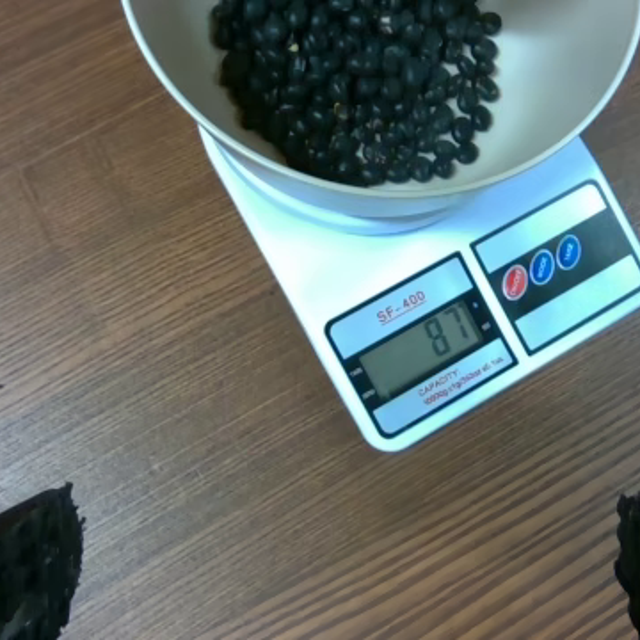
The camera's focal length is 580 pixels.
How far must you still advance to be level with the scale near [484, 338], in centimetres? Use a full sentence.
Moving straight along its axis, the tool tip reaches the level of the scale near [484, 338] after 15.1 centimetres.
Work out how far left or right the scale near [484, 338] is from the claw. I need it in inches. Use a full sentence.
The lateral move that lines the hand up with the scale near [484, 338] is 2.1 inches right.
